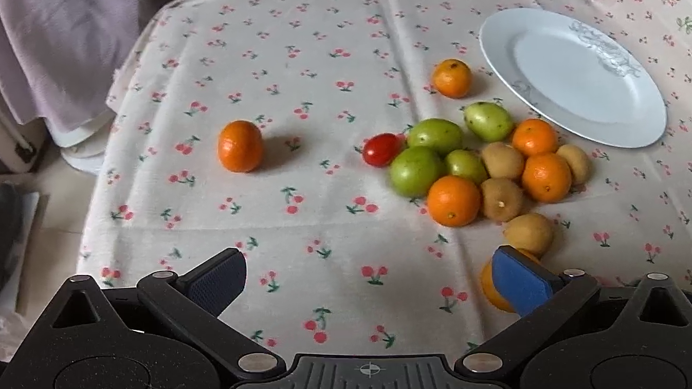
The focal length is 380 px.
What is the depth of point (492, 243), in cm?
21.4
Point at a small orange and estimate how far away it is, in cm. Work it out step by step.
Position in the image: (240, 147)
Edge pixels: (240, 120), (240, 172)
Size in pixels = 172 - 120 = 52 px
True size ≈ 3.2 cm
Distance = focal length × true size / size in pixels = 380 × 3.2 / 52 = 23.4 cm
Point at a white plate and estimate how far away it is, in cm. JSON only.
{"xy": [566, 68], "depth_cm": 33.3}
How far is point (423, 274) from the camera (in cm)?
20.2
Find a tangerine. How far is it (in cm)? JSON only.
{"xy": [534, 135], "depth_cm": 24.3}
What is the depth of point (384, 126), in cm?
27.0
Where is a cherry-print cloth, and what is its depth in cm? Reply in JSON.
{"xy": [329, 61], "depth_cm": 31.6}
